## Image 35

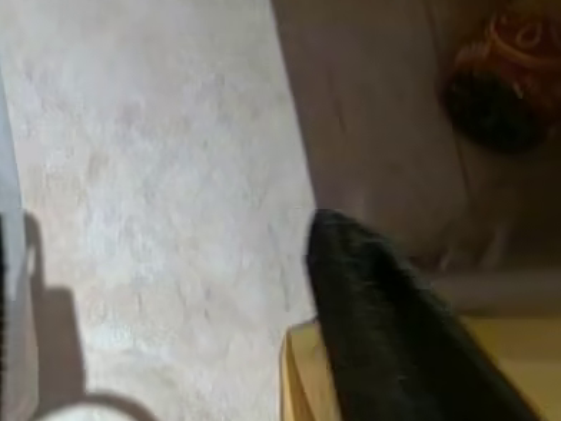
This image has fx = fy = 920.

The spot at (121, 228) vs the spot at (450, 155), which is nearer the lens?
The spot at (121, 228).

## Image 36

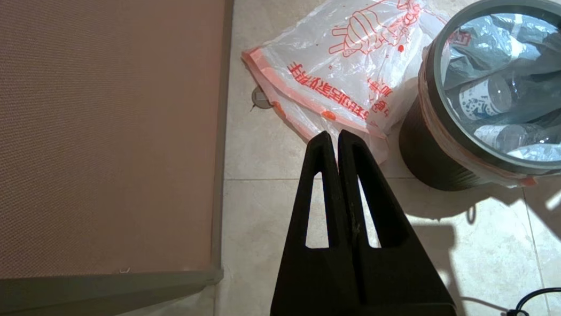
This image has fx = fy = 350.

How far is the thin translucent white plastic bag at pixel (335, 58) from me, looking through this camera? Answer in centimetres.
73.0 centimeters.

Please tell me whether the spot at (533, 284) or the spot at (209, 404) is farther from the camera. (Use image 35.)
The spot at (209, 404).

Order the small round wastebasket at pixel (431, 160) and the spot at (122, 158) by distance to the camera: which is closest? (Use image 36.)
The spot at (122, 158).

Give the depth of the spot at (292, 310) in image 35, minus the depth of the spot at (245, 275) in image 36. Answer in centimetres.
-16.5 centimeters.

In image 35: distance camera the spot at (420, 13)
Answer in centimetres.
50.8 centimeters.

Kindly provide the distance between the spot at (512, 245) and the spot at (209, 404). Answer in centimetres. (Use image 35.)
18.7 centimeters.

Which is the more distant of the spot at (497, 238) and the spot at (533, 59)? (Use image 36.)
The spot at (497, 238).

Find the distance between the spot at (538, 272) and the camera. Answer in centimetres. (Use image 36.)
61.9 centimeters.

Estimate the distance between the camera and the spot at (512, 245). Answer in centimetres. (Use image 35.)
52.0 centimeters.

